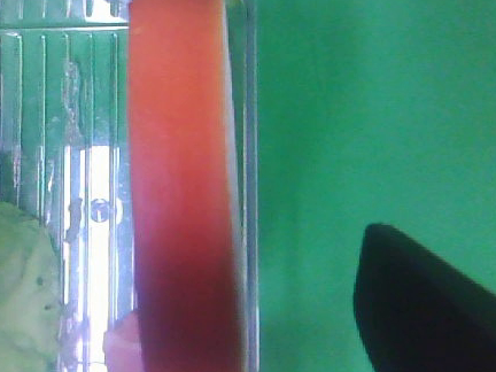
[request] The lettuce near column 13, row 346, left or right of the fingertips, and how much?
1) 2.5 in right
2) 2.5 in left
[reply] 2
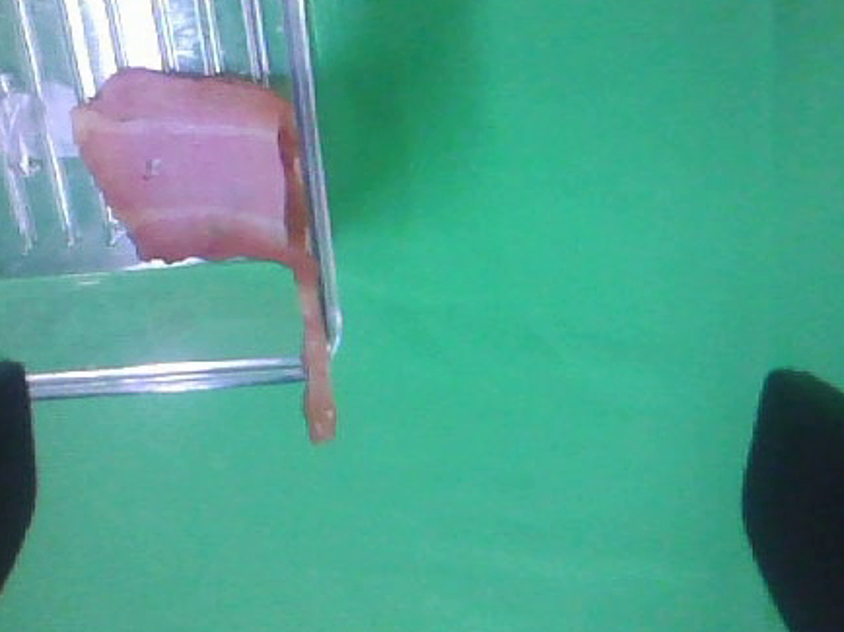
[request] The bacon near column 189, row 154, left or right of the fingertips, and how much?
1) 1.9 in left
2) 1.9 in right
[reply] 1
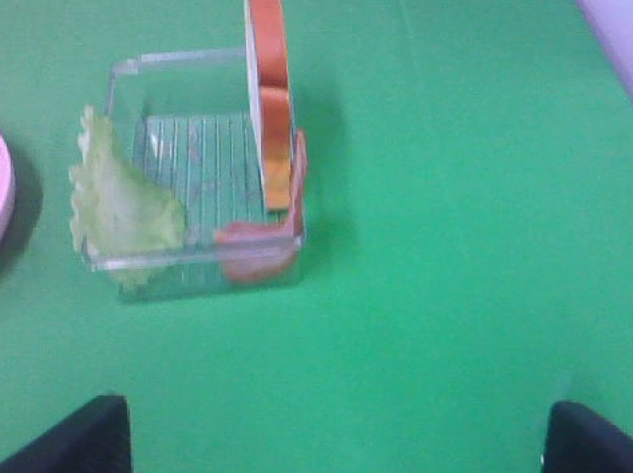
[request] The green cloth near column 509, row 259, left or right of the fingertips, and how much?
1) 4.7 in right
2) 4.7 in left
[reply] 1
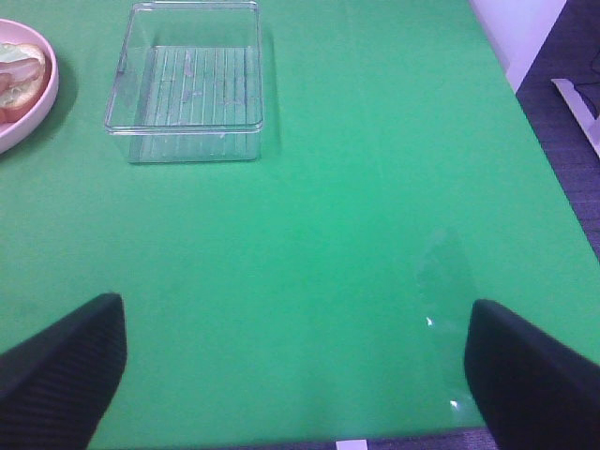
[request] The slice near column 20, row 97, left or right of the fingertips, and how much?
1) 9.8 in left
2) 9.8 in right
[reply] 1
